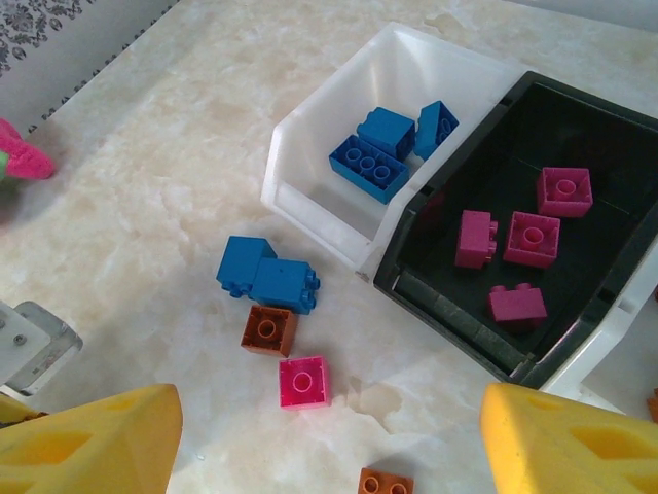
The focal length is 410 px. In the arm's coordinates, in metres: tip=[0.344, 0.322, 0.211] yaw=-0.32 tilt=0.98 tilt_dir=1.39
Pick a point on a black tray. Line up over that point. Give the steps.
Black tray: pixel (452, 309)
Spot straight below the gripper: (392, 451)
Error right in the picture ≈ 0.047 m
Error up in the picture ≈ 0.078 m
Picture right, in the arm's axes = (cos(yaw), sin(yaw)) = (cos(-0.32), sin(-0.32)) = (0.949, -0.315)
Picture up, in the arm's axes = (-sin(yaw), cos(yaw)) = (0.315, 0.949)
Move = error right · picture right + error up · picture up = 0.047 · (0.949, -0.315) + 0.078 · (0.315, 0.949) = (0.069, 0.059) m
New position = tip + move = (0.344, 0.322) + (0.069, 0.059) = (0.413, 0.381) m
Length of the move = √(0.069² + 0.059²) = 0.091 m
Lined up to begin with (within 0.02 m)? 0.091 ≥ 0.02, so no
